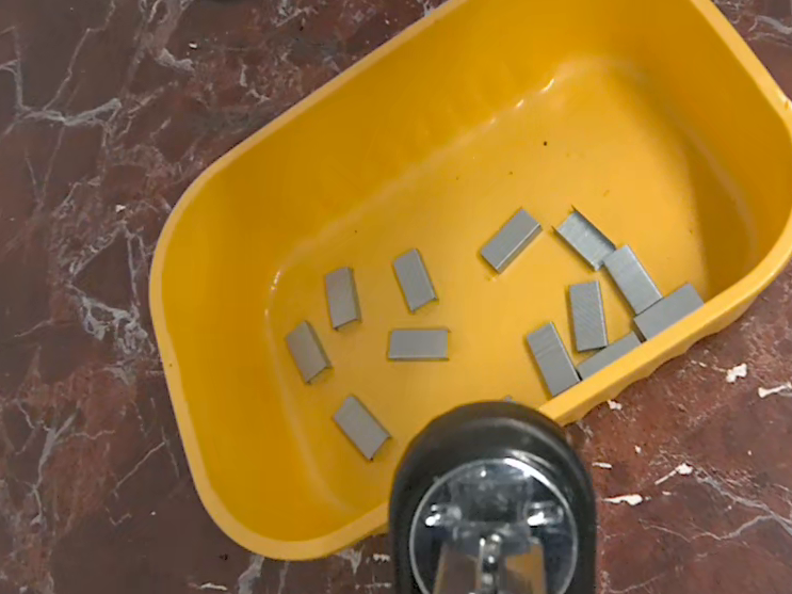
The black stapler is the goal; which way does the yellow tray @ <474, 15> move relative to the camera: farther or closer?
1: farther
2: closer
2

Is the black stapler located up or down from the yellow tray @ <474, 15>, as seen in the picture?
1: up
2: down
2

